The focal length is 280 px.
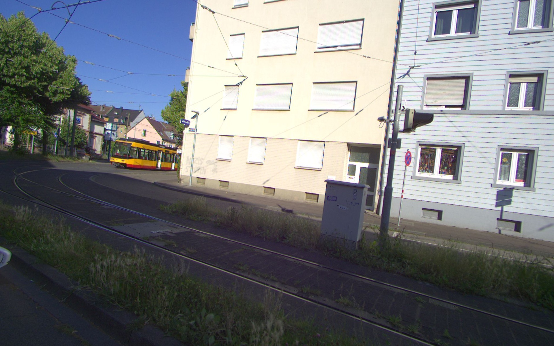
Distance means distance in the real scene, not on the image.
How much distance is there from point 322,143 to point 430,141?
500 cm

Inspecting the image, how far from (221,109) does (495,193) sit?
47.9 ft

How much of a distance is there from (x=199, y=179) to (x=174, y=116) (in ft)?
73.6

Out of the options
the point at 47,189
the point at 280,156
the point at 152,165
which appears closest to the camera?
the point at 47,189

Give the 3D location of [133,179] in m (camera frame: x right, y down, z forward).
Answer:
(-9.79, -0.06, 19.20)

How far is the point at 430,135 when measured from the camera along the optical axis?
12.7 metres

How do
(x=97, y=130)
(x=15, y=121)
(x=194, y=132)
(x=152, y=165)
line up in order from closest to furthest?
(x=194, y=132)
(x=15, y=121)
(x=152, y=165)
(x=97, y=130)

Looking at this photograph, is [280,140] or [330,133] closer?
[330,133]

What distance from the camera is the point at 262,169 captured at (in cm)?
1629

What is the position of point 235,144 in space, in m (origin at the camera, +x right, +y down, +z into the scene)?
(-2.59, -2.11, 17.13)

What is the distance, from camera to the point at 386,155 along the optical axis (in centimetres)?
1330

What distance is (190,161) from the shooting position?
1860 centimetres

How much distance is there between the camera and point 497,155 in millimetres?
11652

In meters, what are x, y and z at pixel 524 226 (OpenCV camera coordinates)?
(9.69, 1.74, 11.22)

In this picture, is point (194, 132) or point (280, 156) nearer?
point (280, 156)

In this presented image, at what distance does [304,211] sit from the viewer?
1261 cm

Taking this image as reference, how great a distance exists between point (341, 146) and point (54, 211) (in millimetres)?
11679

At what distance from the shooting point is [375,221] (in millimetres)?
11848

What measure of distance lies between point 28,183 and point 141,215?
7203 mm

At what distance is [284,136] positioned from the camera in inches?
620

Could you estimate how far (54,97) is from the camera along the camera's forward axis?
25974mm

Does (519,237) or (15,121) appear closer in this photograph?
(519,237)

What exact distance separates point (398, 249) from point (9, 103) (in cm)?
3250
